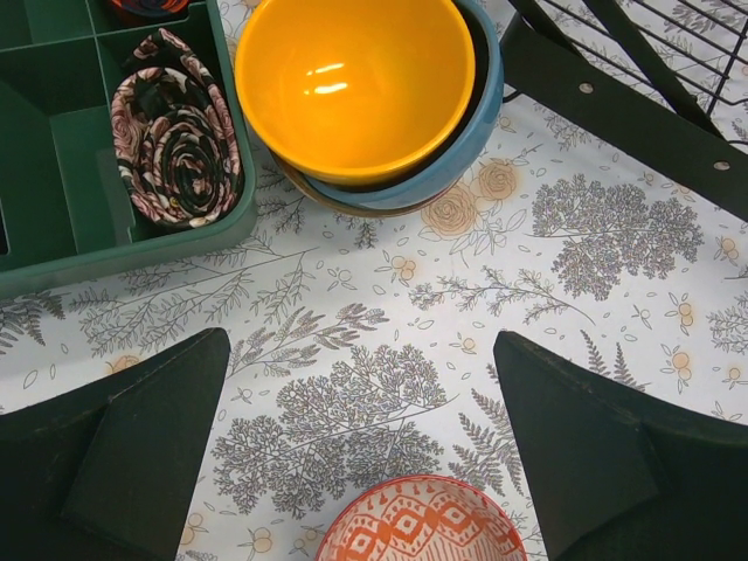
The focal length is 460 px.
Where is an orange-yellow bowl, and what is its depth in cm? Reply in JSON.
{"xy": [354, 88], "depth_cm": 23.9}
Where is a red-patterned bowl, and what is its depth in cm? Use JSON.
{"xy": [414, 517], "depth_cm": 28.2}
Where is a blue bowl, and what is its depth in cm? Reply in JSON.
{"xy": [461, 149], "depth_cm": 20.1}
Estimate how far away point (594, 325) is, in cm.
31.7
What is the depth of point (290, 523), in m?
0.28
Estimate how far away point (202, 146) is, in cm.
25.8
